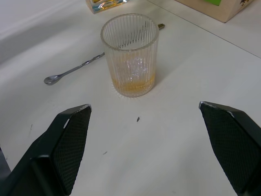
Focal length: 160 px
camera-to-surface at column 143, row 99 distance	0.244 m
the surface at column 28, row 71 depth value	0.285 m
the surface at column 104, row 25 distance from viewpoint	0.196 m
